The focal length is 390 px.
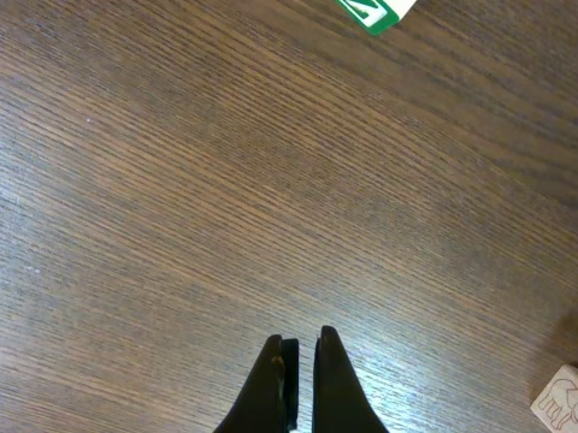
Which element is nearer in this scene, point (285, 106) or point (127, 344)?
point (285, 106)

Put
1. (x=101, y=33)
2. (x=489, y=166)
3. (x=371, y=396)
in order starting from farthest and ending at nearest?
(x=371, y=396), (x=489, y=166), (x=101, y=33)

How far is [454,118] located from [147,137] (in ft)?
0.391

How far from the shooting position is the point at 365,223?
16.3 centimetres

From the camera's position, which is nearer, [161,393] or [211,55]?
[211,55]

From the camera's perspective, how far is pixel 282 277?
0.167 meters

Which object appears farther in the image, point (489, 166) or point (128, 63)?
point (489, 166)

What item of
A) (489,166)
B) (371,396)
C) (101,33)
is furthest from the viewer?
(371,396)

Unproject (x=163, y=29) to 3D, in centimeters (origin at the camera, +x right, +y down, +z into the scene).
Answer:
(-4.4, -6.6, 13.8)

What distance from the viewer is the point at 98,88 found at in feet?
0.465

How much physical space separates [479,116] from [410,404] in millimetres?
139

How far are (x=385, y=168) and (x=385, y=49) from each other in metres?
0.045

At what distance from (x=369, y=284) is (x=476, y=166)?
0.067m

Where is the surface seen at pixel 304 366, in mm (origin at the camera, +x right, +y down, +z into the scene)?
(7, 69, 181)

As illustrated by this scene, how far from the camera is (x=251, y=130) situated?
0.491ft

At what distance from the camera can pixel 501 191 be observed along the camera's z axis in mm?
163

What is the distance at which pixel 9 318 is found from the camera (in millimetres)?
163

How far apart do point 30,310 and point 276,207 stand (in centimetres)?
11.2

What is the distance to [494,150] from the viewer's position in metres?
0.158

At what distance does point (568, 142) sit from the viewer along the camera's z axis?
16.0 centimetres

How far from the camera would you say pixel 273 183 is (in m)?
0.156

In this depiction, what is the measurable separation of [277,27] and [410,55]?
51mm

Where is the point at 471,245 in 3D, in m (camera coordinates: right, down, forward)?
(0.080, 0.013, 0.169)
